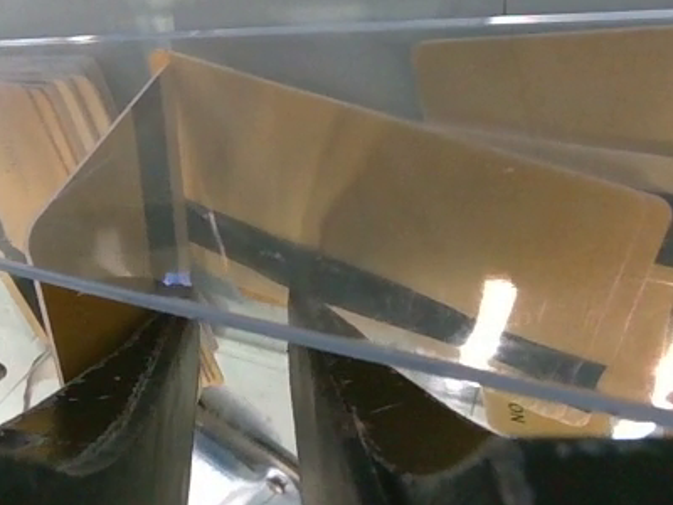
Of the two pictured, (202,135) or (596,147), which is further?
(202,135)

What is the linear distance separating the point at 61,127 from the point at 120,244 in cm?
2.9

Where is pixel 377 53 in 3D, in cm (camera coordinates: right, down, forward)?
(0.6, -3.1, 11.2)

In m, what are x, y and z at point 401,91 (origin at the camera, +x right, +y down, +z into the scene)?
(0.010, -0.025, 0.113)

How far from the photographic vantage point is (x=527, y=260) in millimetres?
116

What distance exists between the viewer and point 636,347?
117mm

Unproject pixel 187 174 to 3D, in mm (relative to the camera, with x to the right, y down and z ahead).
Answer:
(-29, -15, 138)

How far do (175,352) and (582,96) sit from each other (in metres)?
0.067

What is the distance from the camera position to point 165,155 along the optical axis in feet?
0.453

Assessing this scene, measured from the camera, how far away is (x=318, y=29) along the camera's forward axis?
115 mm

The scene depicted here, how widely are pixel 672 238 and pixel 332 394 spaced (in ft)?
0.169

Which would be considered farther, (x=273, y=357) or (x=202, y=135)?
(x=273, y=357)

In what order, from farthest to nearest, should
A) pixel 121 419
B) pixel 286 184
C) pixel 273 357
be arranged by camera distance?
pixel 273 357, pixel 286 184, pixel 121 419

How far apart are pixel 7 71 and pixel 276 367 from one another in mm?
98

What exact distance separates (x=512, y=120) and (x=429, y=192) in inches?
0.71

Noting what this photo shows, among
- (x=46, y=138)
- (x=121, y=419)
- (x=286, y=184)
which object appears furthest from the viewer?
(x=46, y=138)

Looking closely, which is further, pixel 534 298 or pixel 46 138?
pixel 46 138

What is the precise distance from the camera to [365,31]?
0.111m

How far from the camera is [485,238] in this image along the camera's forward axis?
0.118 m

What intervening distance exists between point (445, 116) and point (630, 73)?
0.085 feet

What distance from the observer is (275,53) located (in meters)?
0.120

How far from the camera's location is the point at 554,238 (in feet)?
0.369

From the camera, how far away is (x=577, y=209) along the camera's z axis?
0.355 feet
